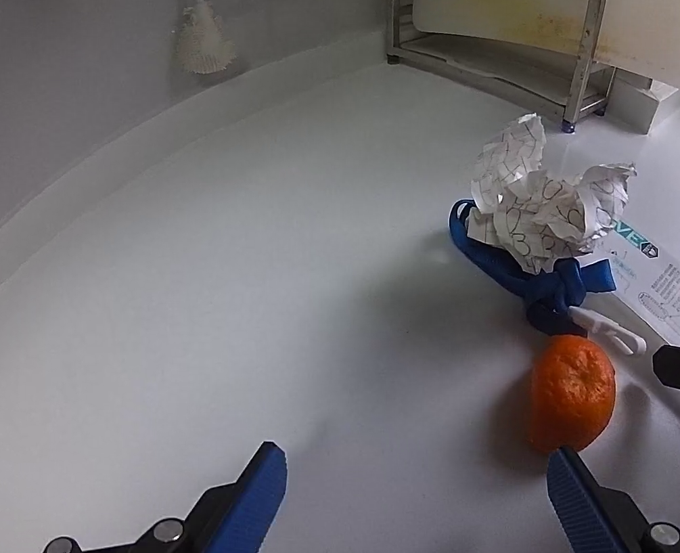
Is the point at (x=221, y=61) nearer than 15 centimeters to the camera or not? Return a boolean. false
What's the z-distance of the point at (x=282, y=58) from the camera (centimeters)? about 34.8 centimeters
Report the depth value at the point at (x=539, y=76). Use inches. about 12.1 inches
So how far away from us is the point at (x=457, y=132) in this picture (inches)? about 11.7 inches
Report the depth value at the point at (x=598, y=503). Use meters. about 0.067 meters
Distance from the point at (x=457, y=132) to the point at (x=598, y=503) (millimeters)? about 282 millimeters
